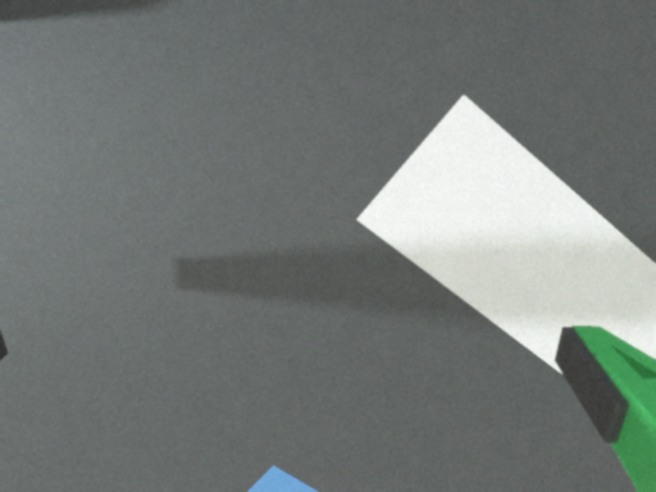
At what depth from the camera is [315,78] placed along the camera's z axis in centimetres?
9.1

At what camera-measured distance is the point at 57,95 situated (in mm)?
93

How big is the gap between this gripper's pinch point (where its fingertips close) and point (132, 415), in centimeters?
6.0

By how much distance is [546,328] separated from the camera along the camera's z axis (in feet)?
0.362

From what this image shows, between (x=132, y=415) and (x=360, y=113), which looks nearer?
(x=360, y=113)

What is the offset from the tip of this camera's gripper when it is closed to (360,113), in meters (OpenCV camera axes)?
(0.015, -0.040, 0.008)

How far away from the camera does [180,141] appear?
0.096 meters

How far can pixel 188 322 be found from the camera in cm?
11.1

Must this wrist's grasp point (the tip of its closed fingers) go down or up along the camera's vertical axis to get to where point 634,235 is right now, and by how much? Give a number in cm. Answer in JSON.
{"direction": "up", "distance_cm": 1.8}

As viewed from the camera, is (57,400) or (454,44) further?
(57,400)

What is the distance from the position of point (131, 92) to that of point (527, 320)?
93 millimetres

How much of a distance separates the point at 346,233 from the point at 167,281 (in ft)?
0.130

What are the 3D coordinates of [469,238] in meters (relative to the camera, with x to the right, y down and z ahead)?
(0.029, -0.001, 0.102)

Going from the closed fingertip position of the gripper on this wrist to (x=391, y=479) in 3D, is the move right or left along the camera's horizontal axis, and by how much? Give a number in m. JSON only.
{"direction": "right", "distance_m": 0.025}

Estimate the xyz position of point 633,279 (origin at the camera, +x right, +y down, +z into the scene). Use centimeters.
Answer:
(6.4, 0.7, 10.5)

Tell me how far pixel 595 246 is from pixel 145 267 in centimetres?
9.3

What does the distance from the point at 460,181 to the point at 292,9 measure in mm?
44

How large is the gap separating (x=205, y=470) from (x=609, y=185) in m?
0.115

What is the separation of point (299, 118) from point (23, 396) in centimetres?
9.4

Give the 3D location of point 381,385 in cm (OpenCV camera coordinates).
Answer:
(1.2, 3.2, 11.7)

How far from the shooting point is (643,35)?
0.286 feet

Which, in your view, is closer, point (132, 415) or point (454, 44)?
point (454, 44)

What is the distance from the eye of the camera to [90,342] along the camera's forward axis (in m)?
0.114

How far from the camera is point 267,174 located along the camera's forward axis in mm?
98

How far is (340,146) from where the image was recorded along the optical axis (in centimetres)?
9.6
